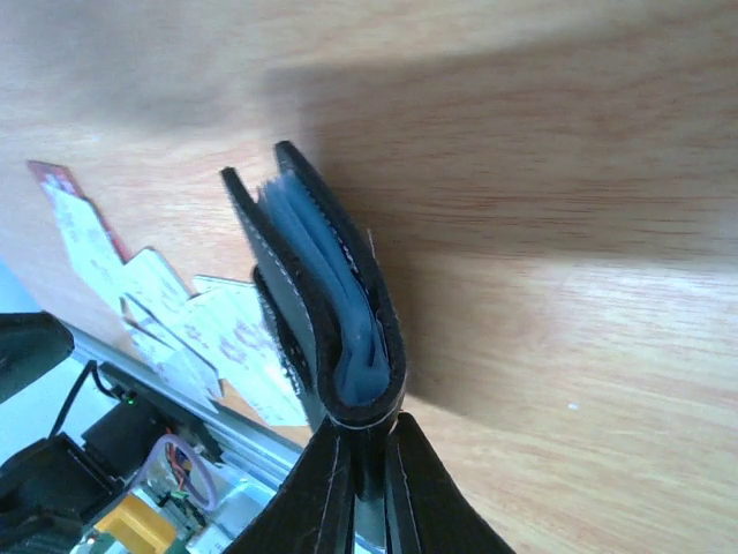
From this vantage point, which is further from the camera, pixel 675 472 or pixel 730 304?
pixel 675 472

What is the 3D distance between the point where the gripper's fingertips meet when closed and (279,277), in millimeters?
38

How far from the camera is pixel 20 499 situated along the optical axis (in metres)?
0.360

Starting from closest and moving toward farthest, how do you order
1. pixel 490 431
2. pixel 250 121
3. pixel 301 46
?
pixel 301 46
pixel 250 121
pixel 490 431

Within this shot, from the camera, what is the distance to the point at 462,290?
0.393 feet

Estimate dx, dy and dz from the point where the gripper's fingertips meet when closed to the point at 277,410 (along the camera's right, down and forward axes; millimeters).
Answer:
(-51, 44, 163)

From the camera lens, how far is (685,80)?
6.7 centimetres

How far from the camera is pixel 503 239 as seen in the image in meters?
0.103

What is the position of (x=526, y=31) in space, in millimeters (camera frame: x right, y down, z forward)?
(27, -40, 75)

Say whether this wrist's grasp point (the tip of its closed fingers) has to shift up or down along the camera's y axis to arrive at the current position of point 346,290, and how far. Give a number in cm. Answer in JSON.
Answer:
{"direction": "up", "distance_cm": 3.0}

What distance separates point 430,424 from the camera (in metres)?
0.172

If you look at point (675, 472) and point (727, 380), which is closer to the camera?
point (727, 380)

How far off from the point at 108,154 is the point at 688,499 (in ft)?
0.782

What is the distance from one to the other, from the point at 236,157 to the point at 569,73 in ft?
0.332

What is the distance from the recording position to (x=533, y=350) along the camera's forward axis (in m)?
0.118

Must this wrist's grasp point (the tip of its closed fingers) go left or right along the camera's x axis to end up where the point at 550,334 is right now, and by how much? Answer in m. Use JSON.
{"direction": "right", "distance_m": 0.045}

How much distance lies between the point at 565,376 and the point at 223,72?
0.123 m

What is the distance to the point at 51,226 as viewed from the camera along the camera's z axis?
319 mm

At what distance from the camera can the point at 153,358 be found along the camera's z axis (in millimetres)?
368

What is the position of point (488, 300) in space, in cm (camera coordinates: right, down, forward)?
(3.2, 0.7, 11.7)

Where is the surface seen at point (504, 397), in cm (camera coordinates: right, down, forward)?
(4.2, 3.7, 13.7)

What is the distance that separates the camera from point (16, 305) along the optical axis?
24.08 inches

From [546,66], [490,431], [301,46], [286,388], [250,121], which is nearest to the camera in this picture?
[546,66]

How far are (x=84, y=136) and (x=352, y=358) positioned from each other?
0.187 meters

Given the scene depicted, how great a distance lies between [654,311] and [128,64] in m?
0.166

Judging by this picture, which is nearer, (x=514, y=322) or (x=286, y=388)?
(x=514, y=322)

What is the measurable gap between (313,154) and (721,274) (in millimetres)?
94
